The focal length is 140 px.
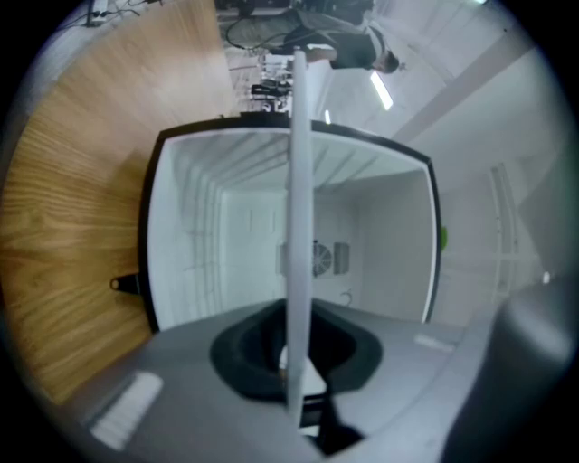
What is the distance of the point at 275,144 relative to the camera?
0.153 meters

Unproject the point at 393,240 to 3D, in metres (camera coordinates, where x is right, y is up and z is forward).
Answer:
(0.202, -0.019, 0.232)

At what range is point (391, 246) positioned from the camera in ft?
0.773

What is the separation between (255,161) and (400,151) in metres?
0.213

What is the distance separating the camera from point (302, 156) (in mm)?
70

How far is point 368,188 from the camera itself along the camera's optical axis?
0.264 metres

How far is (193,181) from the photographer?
0.190 meters

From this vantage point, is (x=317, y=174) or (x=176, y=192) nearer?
(x=176, y=192)

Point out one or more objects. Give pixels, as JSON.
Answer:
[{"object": "shelf", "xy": [300, 199]}]

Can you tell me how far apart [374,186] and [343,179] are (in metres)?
0.075

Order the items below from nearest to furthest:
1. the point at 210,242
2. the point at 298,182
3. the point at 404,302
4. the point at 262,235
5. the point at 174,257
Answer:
1. the point at 298,182
2. the point at 174,257
3. the point at 404,302
4. the point at 210,242
5. the point at 262,235

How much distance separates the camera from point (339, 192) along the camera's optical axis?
30.3 centimetres

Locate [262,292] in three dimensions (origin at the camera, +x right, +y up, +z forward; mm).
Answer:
(-66, -147, 309)

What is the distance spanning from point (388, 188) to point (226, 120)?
29.0 centimetres

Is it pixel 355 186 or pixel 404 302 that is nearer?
pixel 404 302

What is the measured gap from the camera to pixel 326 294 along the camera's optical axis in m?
0.323

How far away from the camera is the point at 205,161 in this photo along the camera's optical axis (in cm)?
17.4

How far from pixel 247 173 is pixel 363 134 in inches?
7.40
